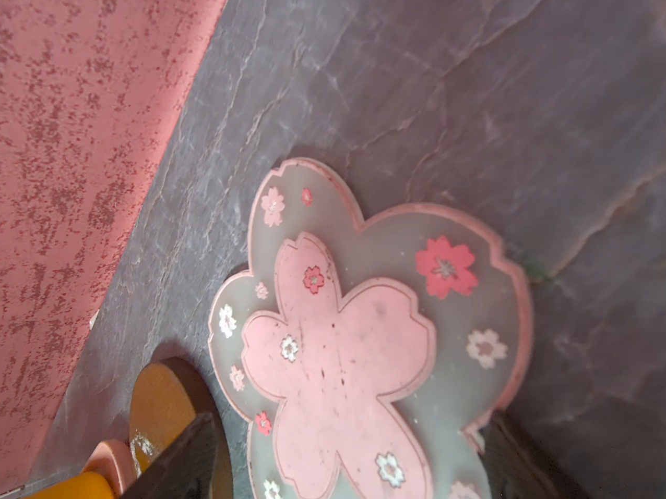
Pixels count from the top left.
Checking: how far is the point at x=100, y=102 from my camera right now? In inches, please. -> 8.7 inches
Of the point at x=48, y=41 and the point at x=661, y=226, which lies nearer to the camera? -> the point at x=661, y=226
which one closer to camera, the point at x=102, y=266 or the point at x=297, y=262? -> the point at x=297, y=262
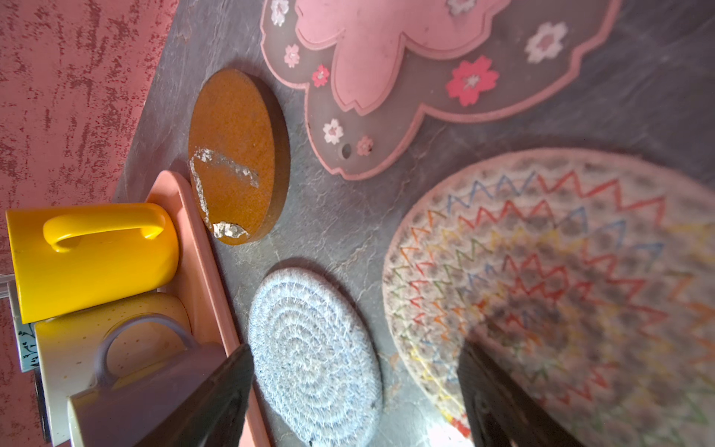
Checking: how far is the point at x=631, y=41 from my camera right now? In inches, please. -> 2.6 inches
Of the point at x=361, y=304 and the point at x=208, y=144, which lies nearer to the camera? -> the point at x=361, y=304
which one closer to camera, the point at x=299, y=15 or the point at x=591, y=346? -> the point at x=591, y=346
